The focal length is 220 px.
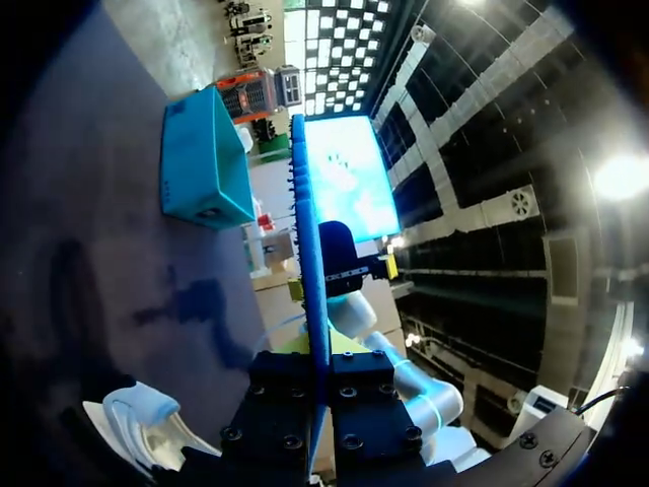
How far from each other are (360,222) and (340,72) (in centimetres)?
660.6

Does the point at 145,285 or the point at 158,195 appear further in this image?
the point at 158,195

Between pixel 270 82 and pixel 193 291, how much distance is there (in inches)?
116.89

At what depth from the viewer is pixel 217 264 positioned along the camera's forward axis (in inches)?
24.33

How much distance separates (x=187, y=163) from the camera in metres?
0.349

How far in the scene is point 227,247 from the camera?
29.59 inches

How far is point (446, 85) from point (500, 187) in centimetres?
282.9

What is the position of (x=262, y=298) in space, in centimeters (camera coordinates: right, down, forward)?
(-65.6, 54.5, 222.1)

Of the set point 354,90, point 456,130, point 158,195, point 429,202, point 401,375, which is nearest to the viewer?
point 158,195

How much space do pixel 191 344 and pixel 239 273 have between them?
0.513 meters

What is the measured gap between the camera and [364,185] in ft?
5.177

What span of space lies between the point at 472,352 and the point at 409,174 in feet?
18.428

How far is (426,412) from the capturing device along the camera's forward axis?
349mm

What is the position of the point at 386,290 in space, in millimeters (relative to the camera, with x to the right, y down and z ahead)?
(708, 465, 2264)

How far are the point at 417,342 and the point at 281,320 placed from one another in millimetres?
6369

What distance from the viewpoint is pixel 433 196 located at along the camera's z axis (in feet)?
17.245

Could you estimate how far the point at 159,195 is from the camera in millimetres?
340

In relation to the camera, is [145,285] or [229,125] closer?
[145,285]

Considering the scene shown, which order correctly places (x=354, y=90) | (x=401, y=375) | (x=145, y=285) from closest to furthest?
(x=145, y=285) → (x=401, y=375) → (x=354, y=90)

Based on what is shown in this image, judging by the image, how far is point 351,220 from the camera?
1587 millimetres

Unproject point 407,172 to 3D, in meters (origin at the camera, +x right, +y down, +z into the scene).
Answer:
(2.610, -2.332, 5.984)

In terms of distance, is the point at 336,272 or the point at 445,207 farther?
the point at 445,207

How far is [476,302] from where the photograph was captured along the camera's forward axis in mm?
4311
